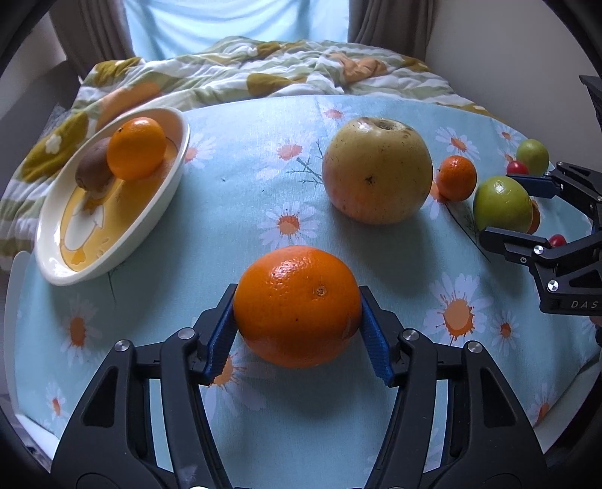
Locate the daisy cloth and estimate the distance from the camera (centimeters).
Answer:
(240,196), 16.7 centimeters

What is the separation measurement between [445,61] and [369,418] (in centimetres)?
134.6

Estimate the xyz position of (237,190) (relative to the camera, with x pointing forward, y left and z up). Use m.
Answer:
(0.170, 0.046, 0.030)

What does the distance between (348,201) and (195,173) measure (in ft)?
0.429

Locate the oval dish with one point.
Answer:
[53,241]

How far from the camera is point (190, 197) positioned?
168 millimetres

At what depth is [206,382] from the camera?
6.1 cm

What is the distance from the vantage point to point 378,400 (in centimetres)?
9.7

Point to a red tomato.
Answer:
(516, 167)

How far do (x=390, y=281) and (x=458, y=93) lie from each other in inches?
45.01

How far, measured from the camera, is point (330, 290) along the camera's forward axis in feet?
0.285

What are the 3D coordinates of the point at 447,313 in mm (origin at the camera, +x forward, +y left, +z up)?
(120, -96, -54)

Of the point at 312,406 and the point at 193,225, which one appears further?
the point at 193,225

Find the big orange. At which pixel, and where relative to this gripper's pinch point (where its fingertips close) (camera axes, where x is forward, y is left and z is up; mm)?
[297, 304], offset (-49, 1, 8)

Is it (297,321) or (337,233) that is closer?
(297,321)

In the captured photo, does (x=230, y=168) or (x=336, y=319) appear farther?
(x=230, y=168)

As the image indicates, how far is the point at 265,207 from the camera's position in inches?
6.36

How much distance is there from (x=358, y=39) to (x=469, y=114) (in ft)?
3.791

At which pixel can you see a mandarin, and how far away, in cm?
(456, 177), 14.3 cm

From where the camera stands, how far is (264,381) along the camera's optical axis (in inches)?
4.16

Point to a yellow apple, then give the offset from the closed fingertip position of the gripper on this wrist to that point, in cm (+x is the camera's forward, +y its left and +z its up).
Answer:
(377,169), offset (-1.8, -4.0, 6.6)

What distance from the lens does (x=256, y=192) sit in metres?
0.169

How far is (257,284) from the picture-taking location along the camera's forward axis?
0.088m
